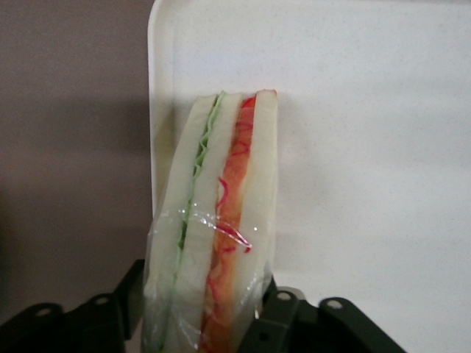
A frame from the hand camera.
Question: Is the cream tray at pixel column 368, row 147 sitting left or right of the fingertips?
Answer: Right.

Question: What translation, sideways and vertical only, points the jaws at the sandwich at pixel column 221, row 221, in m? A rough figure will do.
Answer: 0.00 m to the right, 0.04 m up.

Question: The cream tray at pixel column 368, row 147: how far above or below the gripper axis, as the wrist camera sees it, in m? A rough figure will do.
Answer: 0.07 m up.

